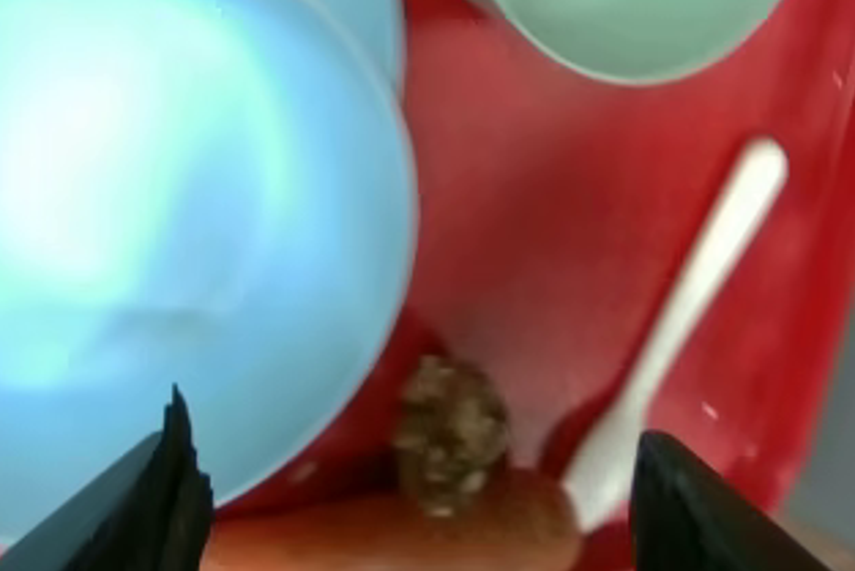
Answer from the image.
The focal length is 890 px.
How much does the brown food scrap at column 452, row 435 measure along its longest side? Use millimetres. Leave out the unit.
43
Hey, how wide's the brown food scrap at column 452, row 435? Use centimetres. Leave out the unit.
3
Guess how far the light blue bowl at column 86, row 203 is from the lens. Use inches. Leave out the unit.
8
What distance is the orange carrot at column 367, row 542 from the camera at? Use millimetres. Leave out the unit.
248
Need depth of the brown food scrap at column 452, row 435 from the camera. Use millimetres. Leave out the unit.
253
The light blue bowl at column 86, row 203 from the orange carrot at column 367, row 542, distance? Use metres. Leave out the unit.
0.12
